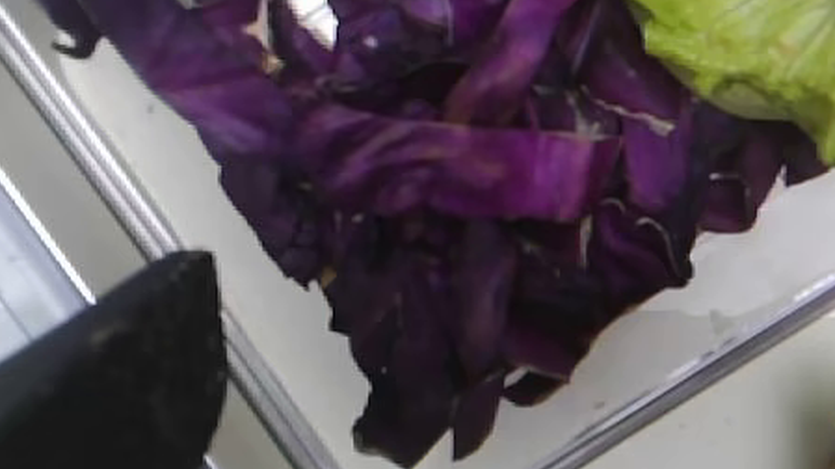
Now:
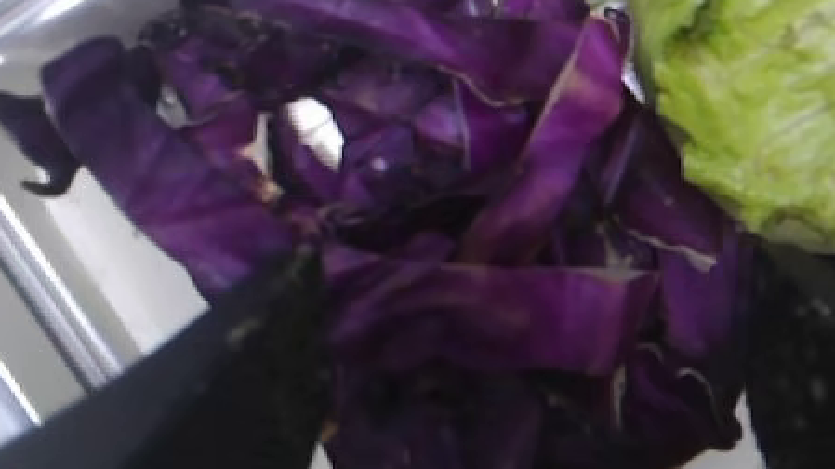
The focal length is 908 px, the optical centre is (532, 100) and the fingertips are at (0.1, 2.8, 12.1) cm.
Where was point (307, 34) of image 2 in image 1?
out of view
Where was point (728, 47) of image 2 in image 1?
out of view
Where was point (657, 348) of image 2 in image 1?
[620, 203]
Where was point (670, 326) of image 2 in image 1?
[632, 185]
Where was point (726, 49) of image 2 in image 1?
out of view
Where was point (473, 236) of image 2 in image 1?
[455, 99]
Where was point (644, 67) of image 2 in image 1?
out of view
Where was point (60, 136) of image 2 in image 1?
[83, 9]
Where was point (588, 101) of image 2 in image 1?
out of view
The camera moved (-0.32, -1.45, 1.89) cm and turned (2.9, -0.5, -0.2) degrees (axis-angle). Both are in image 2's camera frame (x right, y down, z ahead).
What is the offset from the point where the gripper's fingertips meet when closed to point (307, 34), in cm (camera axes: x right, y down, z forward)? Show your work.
Match in image 1: out of view, so can't triangulate
Depth by eye ≈ 15.5 cm
Right of the camera = (x − centre x) × depth / focal length = (307 − 532) × 15.5 / 908 = -3.8 cm
Down from the camera = (y − centre y) × depth / focal length = (34 − 100) × 15.5 / 908 = -1.1 cm
From the fingertips = (right, down, depth) − fingertips = (-3.8, -1.1, 15.5) − (0.1, 2.8, 12.1) = (-3.9, -3.9, 3.4) cm
Is that point where the fingertips would close? no
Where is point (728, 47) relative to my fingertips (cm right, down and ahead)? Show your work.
Match in image 1: out of view, so can't triangulate
Depth by eye ≈ 15.8 cm
Right of the camera = (x − centre x) × depth / focal length = (728 − 532) × 15.8 / 908 = 3.4 cm
Down from the camera = (y − centre y) × depth / focal length = (47 − 100) × 15.8 / 908 = -0.9 cm
From the fingertips = (right, down, depth) − fingertips = (3.4, -0.9, 15.8) − (0.1, 2.8, 12.1) = (3.3, -3.7, 3.7) cm
Is that point where the fingertips would close? no
